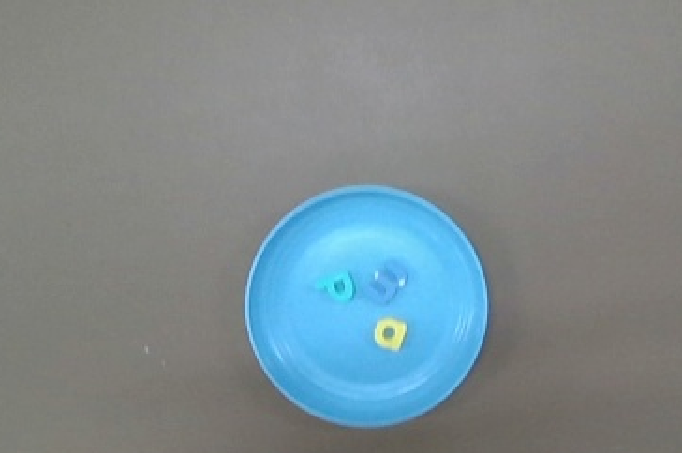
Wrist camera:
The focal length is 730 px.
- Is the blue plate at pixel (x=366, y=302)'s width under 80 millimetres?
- No
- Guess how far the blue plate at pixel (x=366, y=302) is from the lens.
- Around 24.0 inches
